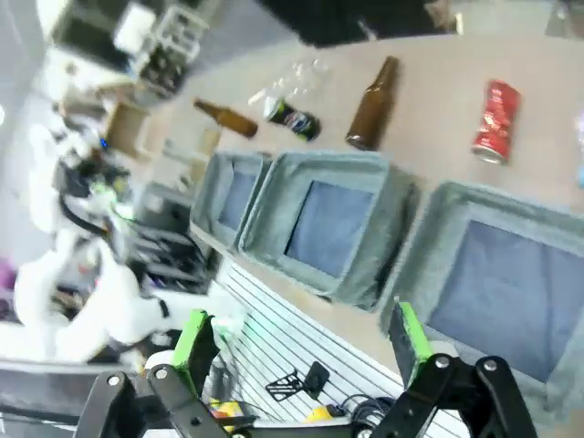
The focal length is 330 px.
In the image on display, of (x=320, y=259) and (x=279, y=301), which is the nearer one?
(x=320, y=259)

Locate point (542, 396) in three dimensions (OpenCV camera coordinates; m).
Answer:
(0.299, 0.205, 0.277)

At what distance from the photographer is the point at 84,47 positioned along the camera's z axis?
12.077ft

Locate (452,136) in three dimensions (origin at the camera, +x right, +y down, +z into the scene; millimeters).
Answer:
(255, -142, 477)

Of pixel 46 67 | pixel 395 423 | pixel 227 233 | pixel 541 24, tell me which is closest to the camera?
pixel 395 423

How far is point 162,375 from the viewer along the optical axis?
0.091m

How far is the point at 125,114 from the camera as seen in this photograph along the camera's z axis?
2.138m

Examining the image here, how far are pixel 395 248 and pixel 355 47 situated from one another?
49.8 centimetres

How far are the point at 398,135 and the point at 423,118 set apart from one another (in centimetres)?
5.7

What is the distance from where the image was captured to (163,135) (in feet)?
6.412

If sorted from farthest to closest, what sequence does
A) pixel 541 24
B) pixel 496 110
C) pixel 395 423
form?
1. pixel 541 24
2. pixel 496 110
3. pixel 395 423

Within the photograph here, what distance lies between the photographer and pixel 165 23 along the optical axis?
152.89 inches

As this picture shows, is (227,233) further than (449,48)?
Yes

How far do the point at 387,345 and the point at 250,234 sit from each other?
336mm

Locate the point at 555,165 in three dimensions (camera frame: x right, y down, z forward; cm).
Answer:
(35.5, -8.1, 34.5)

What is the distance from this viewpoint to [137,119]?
7.184 ft

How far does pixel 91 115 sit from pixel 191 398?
4711mm

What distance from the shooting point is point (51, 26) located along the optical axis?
310.6 centimetres

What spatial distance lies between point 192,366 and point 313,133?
66.0 cm

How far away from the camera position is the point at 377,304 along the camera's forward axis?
50.1 cm

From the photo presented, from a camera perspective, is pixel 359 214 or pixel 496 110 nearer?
pixel 496 110

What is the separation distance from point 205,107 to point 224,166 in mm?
180

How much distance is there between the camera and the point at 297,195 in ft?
2.242
